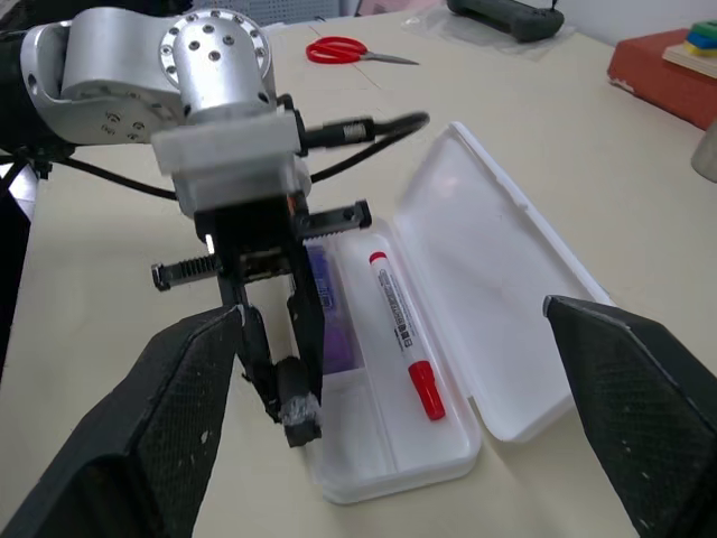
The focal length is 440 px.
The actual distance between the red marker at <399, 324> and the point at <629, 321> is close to 21cm.
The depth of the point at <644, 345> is 7cm.
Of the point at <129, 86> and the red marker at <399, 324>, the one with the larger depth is the red marker at <399, 324>.
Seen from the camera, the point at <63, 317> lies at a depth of 30cm.
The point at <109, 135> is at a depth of 23cm.
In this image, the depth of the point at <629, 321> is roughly 8cm.
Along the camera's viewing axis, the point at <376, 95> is 55cm out.
